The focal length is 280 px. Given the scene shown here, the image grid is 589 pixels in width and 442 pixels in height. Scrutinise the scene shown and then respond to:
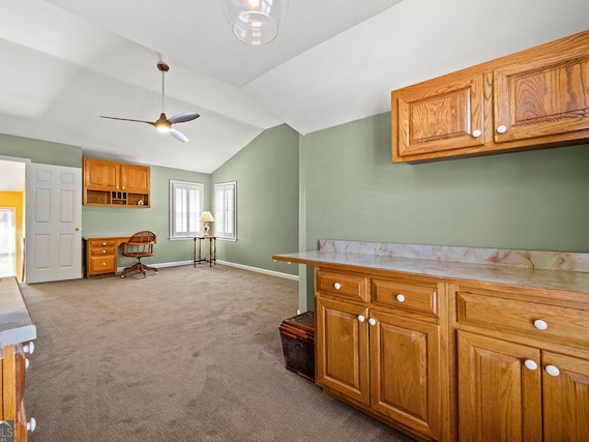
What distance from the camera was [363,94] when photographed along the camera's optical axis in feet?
7.46

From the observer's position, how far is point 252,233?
21.5ft

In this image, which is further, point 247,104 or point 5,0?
point 247,104

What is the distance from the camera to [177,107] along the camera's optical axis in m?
4.83

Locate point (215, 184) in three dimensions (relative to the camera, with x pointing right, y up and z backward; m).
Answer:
(-2.19, 1.00, -7.58)

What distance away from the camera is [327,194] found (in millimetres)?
2733

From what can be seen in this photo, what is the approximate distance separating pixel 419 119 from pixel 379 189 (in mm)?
679

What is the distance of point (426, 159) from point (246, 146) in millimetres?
5398

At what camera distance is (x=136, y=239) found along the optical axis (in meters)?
5.58

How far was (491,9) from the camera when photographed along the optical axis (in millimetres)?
1600

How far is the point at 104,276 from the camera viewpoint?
217 inches

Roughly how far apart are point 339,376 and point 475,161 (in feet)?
5.41

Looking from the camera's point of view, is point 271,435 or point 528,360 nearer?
point 528,360

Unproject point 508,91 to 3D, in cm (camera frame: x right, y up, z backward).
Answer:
(111, 67, -152)

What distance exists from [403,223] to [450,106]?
34.9 inches

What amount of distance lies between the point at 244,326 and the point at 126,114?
4173 millimetres

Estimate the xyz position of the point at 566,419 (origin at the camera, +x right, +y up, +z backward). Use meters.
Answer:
(1.05, -0.77, -1.14)

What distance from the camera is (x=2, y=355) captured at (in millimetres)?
626

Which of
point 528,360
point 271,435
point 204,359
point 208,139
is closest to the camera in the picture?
point 528,360

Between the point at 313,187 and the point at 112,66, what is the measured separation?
3277 mm

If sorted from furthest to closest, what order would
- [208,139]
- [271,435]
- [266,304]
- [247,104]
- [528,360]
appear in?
[208,139]
[247,104]
[266,304]
[271,435]
[528,360]

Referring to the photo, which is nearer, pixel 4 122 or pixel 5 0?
pixel 5 0

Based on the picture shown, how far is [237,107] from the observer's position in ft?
16.2
